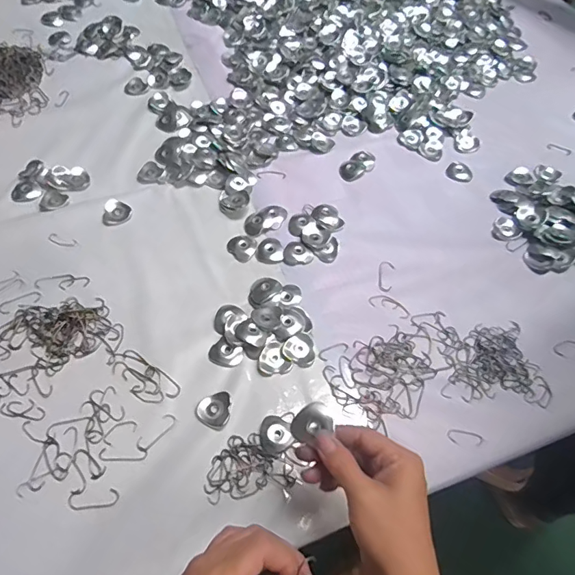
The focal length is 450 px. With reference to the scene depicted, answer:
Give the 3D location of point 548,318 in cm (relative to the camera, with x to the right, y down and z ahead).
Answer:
(30.5, 3.6, 52.7)

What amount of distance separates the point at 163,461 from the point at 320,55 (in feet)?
2.107

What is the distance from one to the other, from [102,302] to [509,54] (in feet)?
2.598

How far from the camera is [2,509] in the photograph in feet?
1.328

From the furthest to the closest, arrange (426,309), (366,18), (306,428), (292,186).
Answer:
(366,18), (292,186), (426,309), (306,428)

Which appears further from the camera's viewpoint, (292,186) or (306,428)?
(292,186)

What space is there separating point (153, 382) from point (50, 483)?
0.126 m

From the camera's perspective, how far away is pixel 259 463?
432 mm

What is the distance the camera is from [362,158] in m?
0.653

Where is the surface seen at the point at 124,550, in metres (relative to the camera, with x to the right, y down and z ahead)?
(-0.142, 0.228, 0.392)

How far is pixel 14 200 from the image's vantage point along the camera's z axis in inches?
23.14

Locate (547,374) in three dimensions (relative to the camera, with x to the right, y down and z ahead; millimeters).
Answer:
(281, 94, 489)

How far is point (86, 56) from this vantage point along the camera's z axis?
75.5 centimetres

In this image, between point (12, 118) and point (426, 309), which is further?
point (12, 118)

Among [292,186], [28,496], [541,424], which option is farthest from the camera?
[292,186]

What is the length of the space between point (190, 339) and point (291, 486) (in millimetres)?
185

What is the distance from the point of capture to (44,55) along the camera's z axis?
744 millimetres

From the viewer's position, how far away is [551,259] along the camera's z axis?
56.3 cm

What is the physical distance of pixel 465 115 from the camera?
694mm

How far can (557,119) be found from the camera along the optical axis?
0.720 m

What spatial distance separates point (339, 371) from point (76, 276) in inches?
12.79

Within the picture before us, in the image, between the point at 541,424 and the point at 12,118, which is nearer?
the point at 541,424

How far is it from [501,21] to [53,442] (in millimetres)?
990
